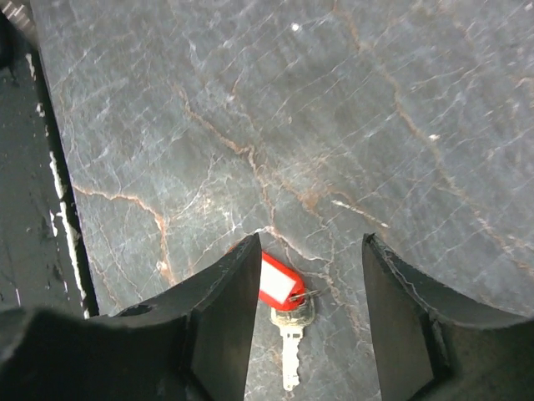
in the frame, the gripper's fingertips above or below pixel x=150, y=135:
below
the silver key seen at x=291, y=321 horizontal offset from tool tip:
1.1 cm to the left
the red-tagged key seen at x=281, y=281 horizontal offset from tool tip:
1.6 cm to the left
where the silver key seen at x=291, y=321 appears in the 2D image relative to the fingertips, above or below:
below
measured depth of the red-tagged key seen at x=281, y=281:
19.3 cm
